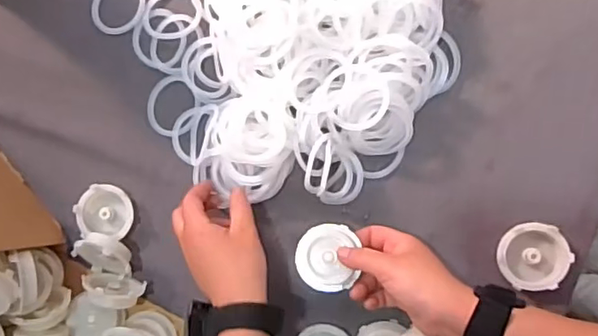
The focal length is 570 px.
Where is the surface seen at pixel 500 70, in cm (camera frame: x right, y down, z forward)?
(18.4, -8.9, 54.6)

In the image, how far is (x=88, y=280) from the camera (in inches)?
20.73

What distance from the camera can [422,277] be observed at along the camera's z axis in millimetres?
441

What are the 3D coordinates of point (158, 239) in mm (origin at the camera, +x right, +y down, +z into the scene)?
(-143, 73, 560)

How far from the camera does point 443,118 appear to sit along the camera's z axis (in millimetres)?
549

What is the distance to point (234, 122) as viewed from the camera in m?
0.520

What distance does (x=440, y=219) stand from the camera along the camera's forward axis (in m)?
0.542

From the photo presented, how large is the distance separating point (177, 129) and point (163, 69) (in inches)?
2.47

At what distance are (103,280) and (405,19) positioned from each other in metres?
0.373

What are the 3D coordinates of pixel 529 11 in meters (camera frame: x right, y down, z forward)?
(0.206, -0.140, 0.544)

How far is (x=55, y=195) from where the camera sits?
21.96 inches

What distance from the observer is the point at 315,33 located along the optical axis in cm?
50.4

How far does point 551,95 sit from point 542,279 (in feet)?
0.547

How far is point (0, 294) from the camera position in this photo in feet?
1.493

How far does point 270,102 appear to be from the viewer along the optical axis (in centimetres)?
52.9

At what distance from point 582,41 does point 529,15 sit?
0.169 ft

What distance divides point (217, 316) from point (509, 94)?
33.3 cm
